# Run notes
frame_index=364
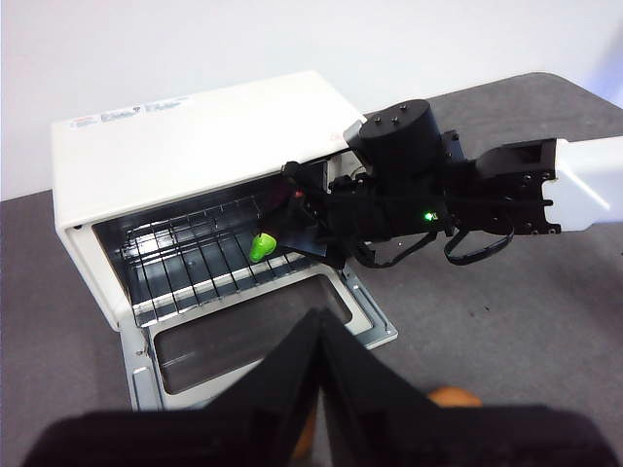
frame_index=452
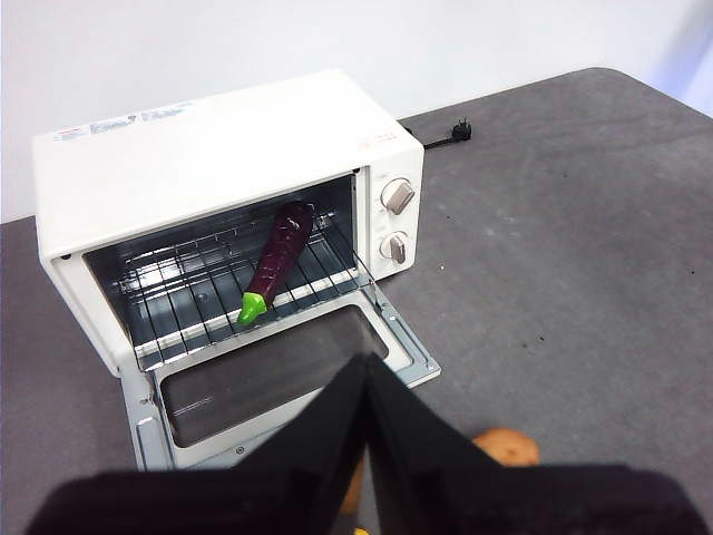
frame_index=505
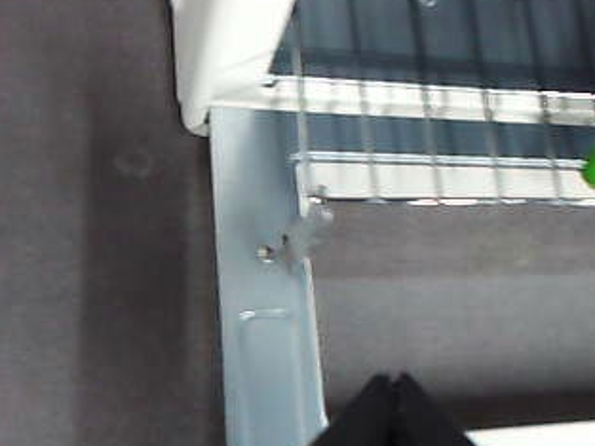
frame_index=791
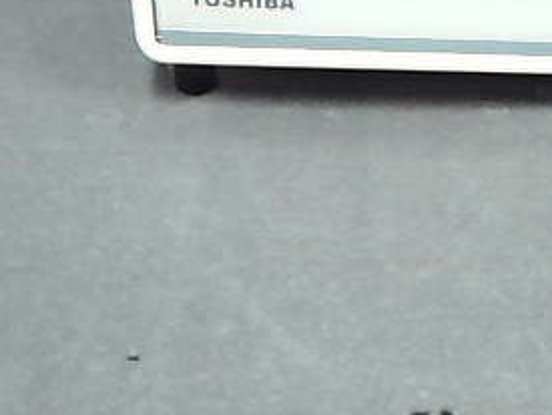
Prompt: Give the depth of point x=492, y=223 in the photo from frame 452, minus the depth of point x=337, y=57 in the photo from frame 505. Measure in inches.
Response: 15.4 in.

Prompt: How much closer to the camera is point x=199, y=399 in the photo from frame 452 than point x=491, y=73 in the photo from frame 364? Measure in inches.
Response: 20.0 in.

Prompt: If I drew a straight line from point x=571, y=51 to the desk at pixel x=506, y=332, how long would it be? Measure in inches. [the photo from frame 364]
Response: Approximately 35.3 in.

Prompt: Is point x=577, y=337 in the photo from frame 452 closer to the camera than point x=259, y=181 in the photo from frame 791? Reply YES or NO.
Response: NO.

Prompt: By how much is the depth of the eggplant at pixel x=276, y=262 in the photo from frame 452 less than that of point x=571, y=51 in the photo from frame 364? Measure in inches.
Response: 23.1 in.

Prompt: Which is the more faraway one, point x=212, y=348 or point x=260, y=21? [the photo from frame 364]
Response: Point x=260, y=21.

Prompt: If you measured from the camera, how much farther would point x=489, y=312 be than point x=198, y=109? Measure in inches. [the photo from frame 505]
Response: Approximately 2.2 in.

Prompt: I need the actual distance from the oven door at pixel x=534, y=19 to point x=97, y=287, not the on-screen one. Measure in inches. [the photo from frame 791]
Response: Approximately 8.4 in.

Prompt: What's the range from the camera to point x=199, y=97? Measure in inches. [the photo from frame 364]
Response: Approximately 23.2 in.

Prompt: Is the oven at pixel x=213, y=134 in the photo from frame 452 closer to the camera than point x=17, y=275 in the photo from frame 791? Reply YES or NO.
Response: NO.

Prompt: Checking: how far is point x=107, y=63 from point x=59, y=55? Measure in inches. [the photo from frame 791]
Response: Approximately 0.9 in.

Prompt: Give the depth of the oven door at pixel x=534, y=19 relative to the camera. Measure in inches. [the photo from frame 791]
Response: Approximately 15.3 in.

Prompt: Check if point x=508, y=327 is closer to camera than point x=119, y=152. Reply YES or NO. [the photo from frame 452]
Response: NO.

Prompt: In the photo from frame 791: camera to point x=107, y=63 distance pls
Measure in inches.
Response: Approximately 18.0 in.

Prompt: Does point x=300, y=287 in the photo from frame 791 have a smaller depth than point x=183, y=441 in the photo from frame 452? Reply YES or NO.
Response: YES.

